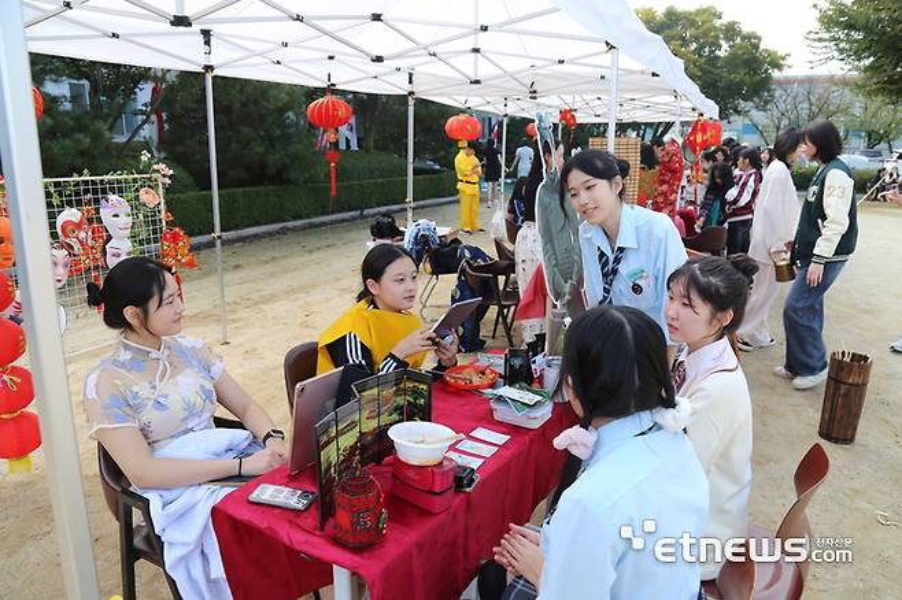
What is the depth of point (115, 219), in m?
4.066
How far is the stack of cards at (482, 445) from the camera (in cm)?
183.8
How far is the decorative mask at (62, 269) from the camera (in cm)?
294.1
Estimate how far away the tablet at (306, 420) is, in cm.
161.3
